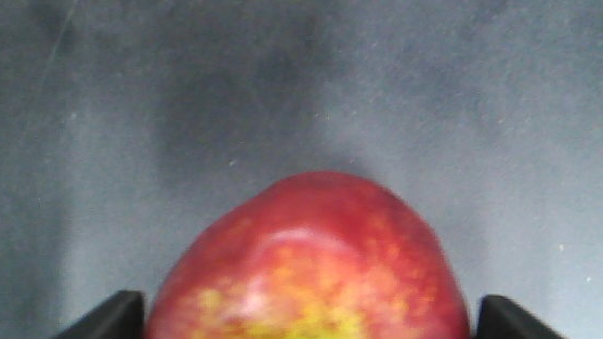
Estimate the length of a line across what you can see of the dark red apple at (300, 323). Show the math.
Actual size ≈ 6.2 cm
Edges: (148, 323), (467, 323)
Size in the image = 467 - 148 = 319 px
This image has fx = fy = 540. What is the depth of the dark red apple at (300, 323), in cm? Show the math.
Distance = focal length * actual size / size in the image = 540 * 6.2 / 319 = 10.5 cm
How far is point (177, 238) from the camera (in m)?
0.17
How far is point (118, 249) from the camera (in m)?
0.17
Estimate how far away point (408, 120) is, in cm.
17.2
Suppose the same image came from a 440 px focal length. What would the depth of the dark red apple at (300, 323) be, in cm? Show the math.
Distance = focal length * actual size / size in the image = 440 * 6.2 / 319 = 8.6 cm
